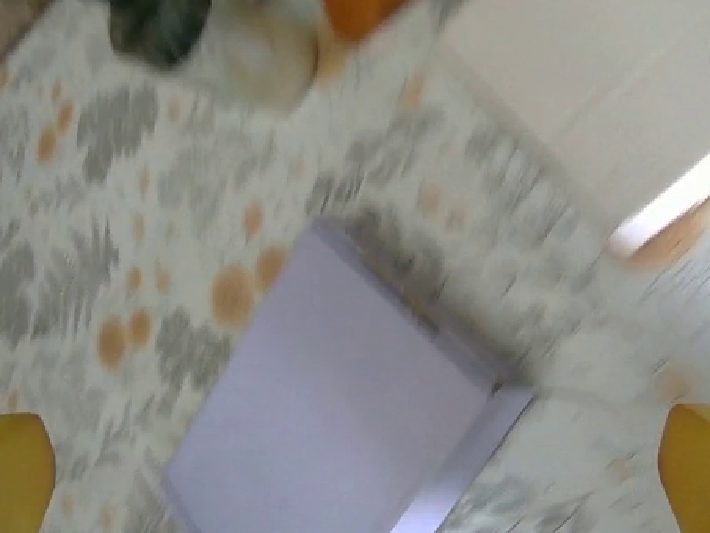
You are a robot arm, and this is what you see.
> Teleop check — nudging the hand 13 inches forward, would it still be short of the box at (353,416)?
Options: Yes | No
No
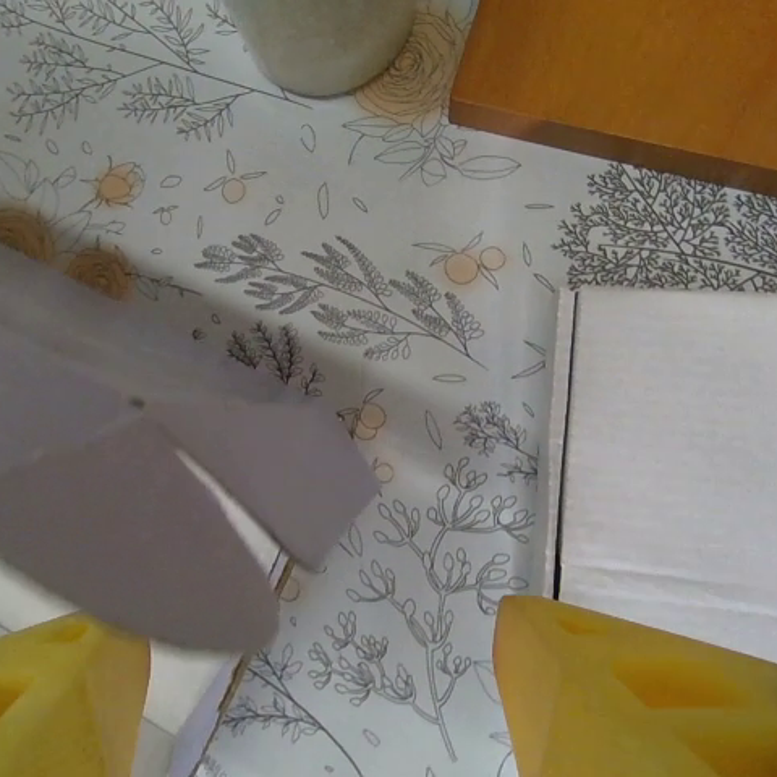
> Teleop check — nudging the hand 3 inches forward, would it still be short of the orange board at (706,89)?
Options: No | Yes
Yes
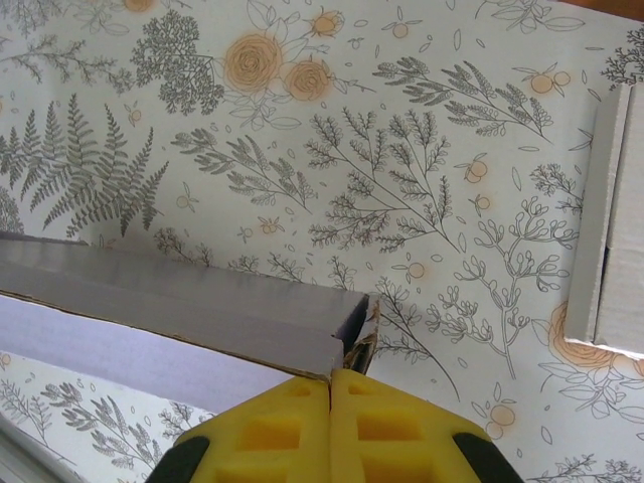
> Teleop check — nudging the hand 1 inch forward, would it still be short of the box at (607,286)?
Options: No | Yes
Yes
